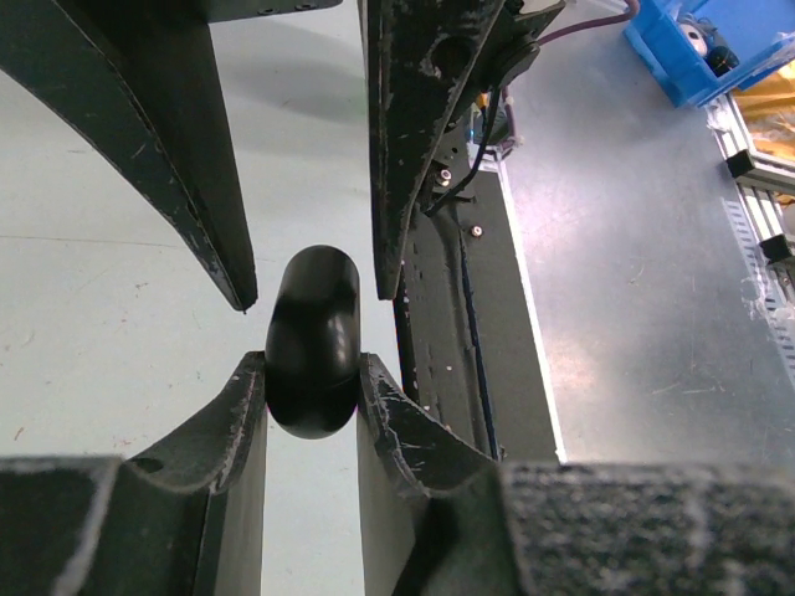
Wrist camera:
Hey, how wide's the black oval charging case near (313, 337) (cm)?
2.3 centimetres
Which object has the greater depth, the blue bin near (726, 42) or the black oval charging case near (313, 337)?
the blue bin
